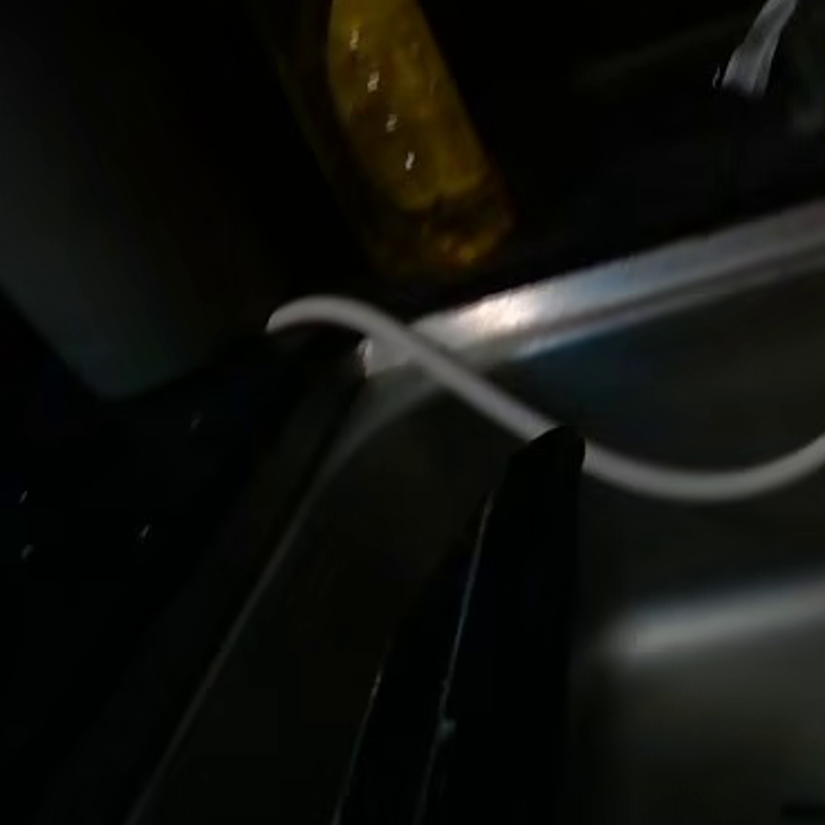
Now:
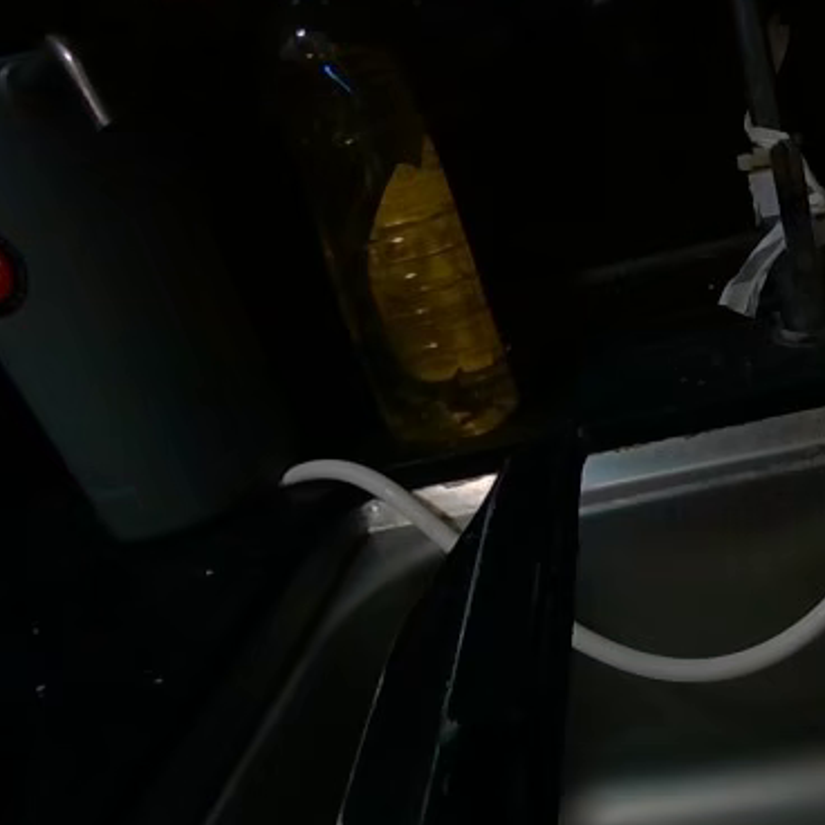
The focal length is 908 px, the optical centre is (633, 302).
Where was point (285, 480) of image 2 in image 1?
[270, 326]
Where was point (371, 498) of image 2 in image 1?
[363, 339]
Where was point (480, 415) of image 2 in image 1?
[473, 238]
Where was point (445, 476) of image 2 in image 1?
[442, 303]
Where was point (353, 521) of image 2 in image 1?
[347, 363]
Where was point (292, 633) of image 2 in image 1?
[289, 477]
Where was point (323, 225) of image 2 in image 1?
[272, 36]
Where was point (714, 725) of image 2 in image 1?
[748, 543]
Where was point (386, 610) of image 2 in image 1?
[390, 450]
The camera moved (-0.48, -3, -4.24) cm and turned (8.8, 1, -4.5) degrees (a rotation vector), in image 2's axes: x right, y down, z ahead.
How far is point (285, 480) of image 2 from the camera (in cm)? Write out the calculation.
In image 1: (270, 326)
Lens distortion: small
Without the rotation = (270, 326) rotated by (-8.8, -1, 4.5) degrees = (240, 438)
Shift in x = 240 - 285 = -45 px
Pixels from centre = 240 - 633 = -393 px
Depth = (focal length * move right - pixels from centre * move ahead) / shift = (908 * (-0.48) - (-393) * (-4.24)) / (-45) = (-435.84 - 1666.32) / (-45) = -2102.16 / (-45) = 46.7 cm
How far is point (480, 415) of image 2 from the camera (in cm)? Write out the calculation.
In image 1: (473, 238)
Lens distortion: small
Without the rotation = (473, 238) rotated by (-8.8, -1, 4.5) degrees = (457, 365)
Shift in y = 365 - 415 = -50 px
Pixels from centre = 365 - 302 = 63 px
Depth = (focal length * move down - pixels from centre * move ahead) / shift = (908 * (-3) - 63 * (-4.24)) / (-50) = (-2724 - (-267.12)) / (-50) = -2456.88 / (-50) = 49.1 cm
